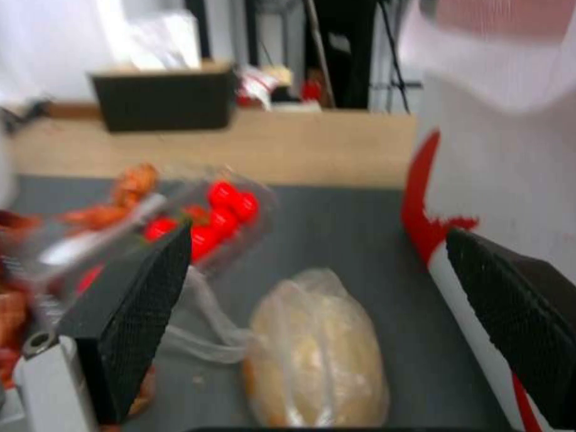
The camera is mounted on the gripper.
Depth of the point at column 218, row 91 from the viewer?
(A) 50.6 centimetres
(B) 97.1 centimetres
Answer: (A)
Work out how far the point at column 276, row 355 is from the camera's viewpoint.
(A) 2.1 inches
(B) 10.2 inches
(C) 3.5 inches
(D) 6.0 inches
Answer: (D)
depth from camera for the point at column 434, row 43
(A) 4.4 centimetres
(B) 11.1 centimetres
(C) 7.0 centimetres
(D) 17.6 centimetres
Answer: (B)
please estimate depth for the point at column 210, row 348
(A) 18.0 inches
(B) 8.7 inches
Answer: (B)
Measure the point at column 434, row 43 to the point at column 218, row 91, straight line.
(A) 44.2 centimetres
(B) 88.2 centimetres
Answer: (A)
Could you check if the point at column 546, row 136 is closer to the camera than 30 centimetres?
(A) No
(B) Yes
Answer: (B)
